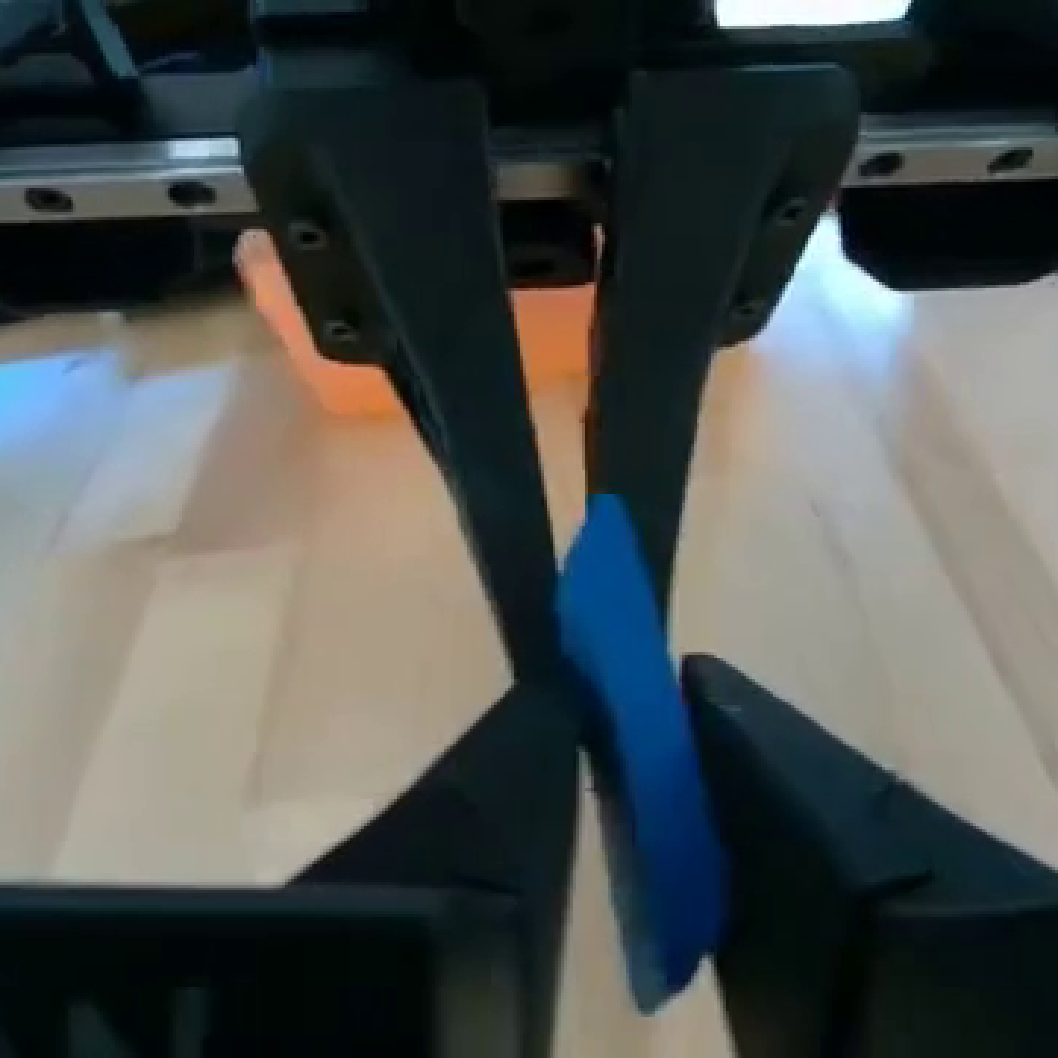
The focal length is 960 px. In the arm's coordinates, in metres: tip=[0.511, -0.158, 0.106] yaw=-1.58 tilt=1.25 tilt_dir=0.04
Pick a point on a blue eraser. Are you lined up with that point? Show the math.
Blue eraser: pixel (612, 636)
Where the gripper would land if lowered straight down: (634, 704)
Error right in the picture ≈ -0.002 m
Error up in the picture ≈ -0.003 m
Picture right, in the arm's axes = (cos(yaw), sin(yaw)) = (cos(-1.58), sin(-1.58)) = (-0.009, -1.000)
Picture up, in the arm's axes = (-sin(yaw), cos(yaw)) = (1.000, -0.009)
Move = error right × picture right + error up × picture up = -0.002 × (-0.009, -1.000) + (-0.003) × (1.000, -0.009) = (-0.003, 0.002) m
Goal = tip + move = (0.511, -0.158) + (-0.003, 0.002) = (0.508, -0.156) m
Length of the move = √((-0.003)² + 0.002²) = 0.004 m
Lined up (within 0.02 m)? 0.004 < 0.02, so yes
